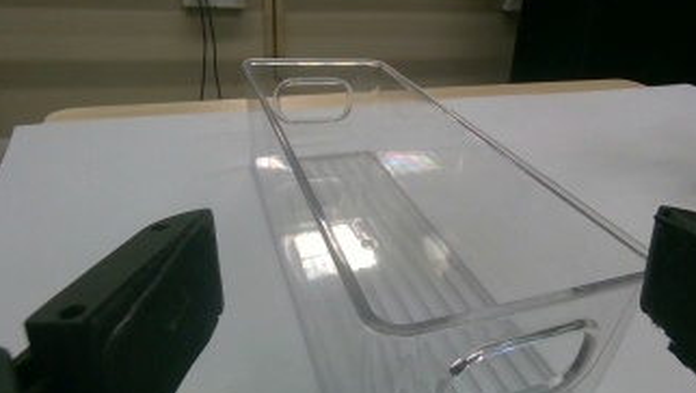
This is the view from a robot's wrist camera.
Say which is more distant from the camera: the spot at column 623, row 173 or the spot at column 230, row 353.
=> the spot at column 623, row 173
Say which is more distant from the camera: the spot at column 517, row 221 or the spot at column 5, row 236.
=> the spot at column 5, row 236
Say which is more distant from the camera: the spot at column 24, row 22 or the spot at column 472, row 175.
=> the spot at column 24, row 22
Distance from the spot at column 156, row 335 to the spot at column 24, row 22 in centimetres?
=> 150.2 cm
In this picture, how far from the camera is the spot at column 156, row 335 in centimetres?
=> 7.2 cm
